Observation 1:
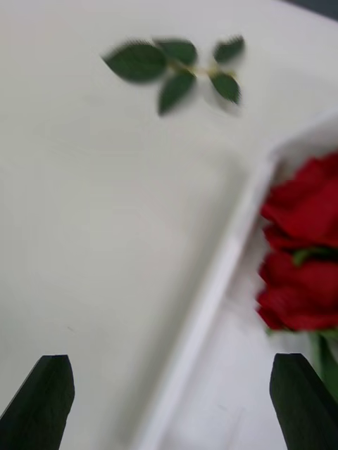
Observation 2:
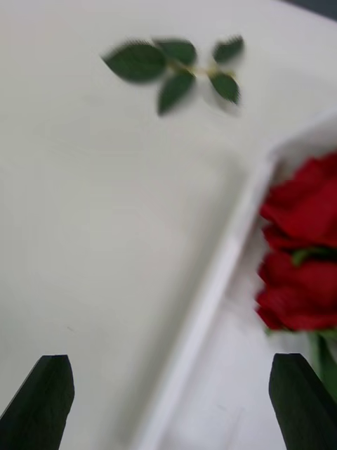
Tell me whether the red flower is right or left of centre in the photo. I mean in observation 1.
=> Right.
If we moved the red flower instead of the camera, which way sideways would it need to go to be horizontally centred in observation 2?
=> Left.
